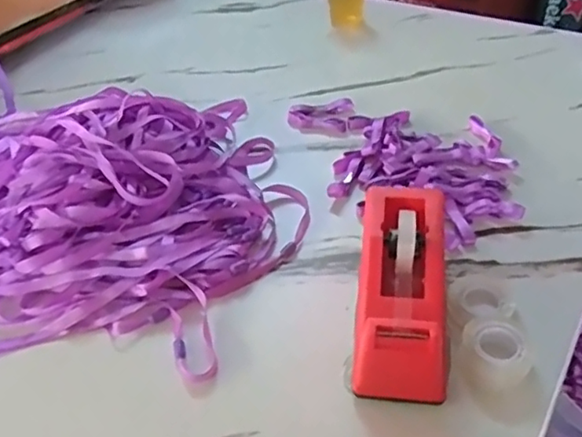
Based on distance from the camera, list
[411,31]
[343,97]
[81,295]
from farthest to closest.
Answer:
[411,31] → [343,97] → [81,295]

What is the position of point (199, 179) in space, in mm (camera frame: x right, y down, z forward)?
(-87, -37, 570)

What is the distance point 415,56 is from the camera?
779 millimetres

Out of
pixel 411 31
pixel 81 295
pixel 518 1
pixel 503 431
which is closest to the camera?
pixel 503 431

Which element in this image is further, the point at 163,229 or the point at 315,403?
the point at 163,229

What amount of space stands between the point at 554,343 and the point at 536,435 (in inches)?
2.93

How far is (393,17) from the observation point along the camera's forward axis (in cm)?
86.5

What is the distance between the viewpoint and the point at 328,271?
0.495m

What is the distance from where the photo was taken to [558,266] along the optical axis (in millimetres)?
485

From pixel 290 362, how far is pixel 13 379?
8.73 inches

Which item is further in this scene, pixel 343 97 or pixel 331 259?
pixel 343 97

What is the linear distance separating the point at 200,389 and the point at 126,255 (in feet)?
0.443

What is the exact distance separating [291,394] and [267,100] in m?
0.414

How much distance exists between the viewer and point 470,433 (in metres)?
0.382

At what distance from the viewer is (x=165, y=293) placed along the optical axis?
0.477m

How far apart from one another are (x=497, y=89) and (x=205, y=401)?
48.2 centimetres

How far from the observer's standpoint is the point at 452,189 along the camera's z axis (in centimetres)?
54.2

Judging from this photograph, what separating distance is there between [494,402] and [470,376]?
0.85 inches

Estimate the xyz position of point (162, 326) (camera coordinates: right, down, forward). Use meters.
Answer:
(-0.099, 0.083, 0.460)

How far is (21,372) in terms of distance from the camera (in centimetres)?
46.7

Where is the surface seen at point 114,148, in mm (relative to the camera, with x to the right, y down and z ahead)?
(-168, -67, 567)

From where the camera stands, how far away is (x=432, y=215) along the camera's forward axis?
1.433ft

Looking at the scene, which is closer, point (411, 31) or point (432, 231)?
point (432, 231)
